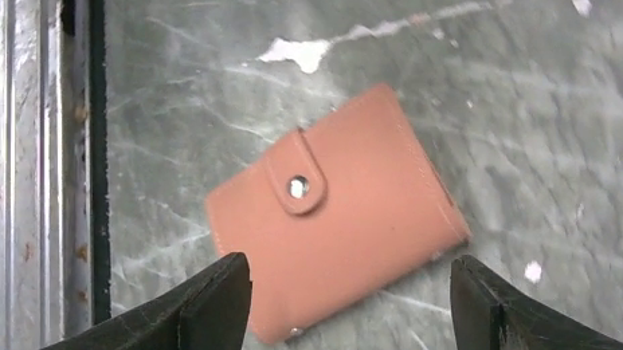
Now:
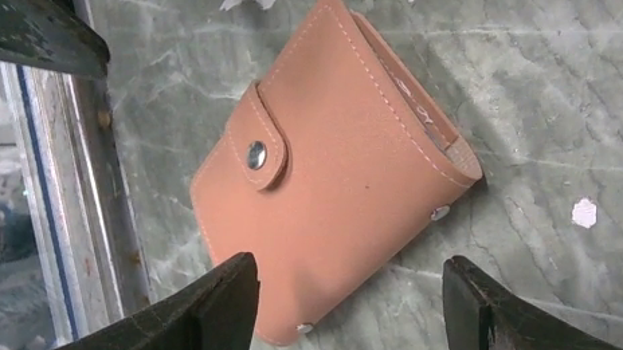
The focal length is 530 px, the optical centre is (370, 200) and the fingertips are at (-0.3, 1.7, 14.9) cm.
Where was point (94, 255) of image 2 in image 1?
[39, 242]
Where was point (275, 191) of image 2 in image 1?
[307, 217]
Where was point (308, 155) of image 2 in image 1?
[344, 195]
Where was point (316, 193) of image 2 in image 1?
[345, 225]
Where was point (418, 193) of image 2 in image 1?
[431, 239]
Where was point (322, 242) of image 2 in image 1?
[342, 263]
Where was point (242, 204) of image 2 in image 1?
[271, 223]
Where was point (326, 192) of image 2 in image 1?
[356, 226]
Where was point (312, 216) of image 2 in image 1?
[338, 242]
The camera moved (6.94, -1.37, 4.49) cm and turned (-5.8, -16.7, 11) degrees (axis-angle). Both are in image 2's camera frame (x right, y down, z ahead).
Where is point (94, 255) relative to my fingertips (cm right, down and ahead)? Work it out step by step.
Match in image 1: (39, 242)
Lens distortion: small
Corrected for the turn = (39, 242) rotated by (5.8, 16.7, -11) degrees = (233, 227)
Shift in x = 233 − 94 = 139 px
Pixels from centre = 233 − 370 = -137 px
Depth = (focal length × move right − pixels from centre × move ahead) / shift = (530 × 6.94 − (-137) × 4.49) / 139 = (3678.2 − (-615.13)) / 139 = 4293.33 / 139 = 30.9 cm
Right of the camera = (x − centre x) × depth / focal length = (94 − 370) × 30.9 / 530 = -16.1 cm
Down from the camera = (y − centre y) × depth / focal length = (255 − 200) × 30.9 / 530 = 3.2 cm
From the fingertips = (right, down, depth) − fingertips = (-16.1, 3.2, 30.9) − (-0.3, 1.7, 14.9) = (-15.8, 1.5, 16.0) cm
Between the fingers? no
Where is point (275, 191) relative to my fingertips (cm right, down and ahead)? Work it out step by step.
Match in image 1: (307, 217)
Lens distortion: small
Corrected for the turn = (307, 217) rotated by (5.8, 16.7, -11) degrees = (461, 160)
Shift in x = 461 − 275 = 186 px
Pixels from centre = 461 − 370 = 91 px
Depth = (focal length × move right − pixels from centre × move ahead) / shift = (530 × 6.94 − 91 × 4.49) / 186 = (3678.2 − 408.59) / 186 = 3269.61 / 186 = 17.6 cm
Right of the camera = (x − centre x) × depth / focal length = (275 − 370) × 17.6 / 530 = -3.2 cm
Down from the camera = (y − centre y) × depth / focal length = (191 − 200) × 17.6 / 530 = -0.3 cm
From the fingertips = (right, down, depth) − fingertips = (-3.2, -0.3, 17.6) − (-0.3, 1.7, 14.9) = (-2.9, -2.0, 2.7) cm
Between the fingers? no
